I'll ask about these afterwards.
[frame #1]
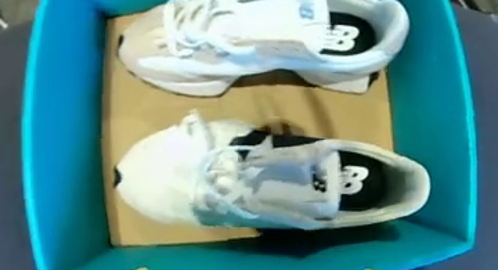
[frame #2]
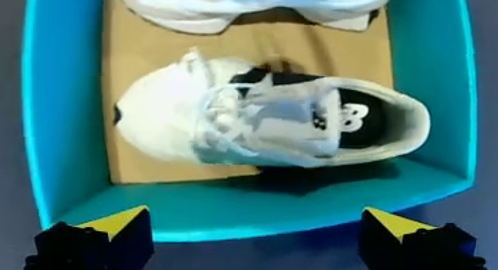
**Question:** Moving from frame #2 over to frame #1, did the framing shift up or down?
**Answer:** Up

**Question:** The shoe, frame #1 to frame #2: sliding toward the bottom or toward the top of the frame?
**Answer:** Toward the top

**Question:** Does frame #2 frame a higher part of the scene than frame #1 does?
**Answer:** No

